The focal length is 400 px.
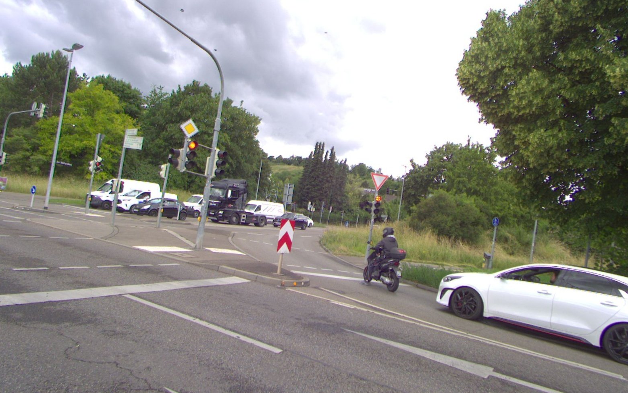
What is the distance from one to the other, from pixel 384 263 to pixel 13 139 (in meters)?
47.8

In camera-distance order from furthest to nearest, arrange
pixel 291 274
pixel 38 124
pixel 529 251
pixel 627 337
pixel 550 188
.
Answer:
pixel 38 124 > pixel 529 251 > pixel 550 188 > pixel 291 274 > pixel 627 337

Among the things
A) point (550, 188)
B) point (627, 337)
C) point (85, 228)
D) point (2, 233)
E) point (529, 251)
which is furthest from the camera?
point (529, 251)

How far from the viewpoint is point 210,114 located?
57473 millimetres

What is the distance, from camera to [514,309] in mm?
7525

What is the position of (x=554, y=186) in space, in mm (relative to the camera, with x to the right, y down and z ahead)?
(7954, -316, 13256)

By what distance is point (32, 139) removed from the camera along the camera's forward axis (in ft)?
146

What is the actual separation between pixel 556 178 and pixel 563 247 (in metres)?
20.8

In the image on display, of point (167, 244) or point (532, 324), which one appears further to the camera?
point (167, 244)

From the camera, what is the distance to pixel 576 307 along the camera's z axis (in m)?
6.86

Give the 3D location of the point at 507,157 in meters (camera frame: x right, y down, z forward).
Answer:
(6.55, -1.27, 13.63)

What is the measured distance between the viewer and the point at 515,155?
12716mm

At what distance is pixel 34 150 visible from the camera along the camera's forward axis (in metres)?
45.8

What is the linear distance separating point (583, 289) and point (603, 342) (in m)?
0.88

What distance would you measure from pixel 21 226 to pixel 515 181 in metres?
15.5

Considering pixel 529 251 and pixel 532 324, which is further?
pixel 529 251

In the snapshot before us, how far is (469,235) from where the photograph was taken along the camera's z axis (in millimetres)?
26167

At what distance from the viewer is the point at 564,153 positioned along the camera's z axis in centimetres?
958

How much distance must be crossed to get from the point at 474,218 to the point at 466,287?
19.6 meters

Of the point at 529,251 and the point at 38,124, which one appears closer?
the point at 529,251

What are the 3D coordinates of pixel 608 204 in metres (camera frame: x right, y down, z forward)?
(7.82, 0.21, 10.63)

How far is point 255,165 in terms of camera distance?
6306 centimetres

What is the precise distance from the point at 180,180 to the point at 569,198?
49620 mm
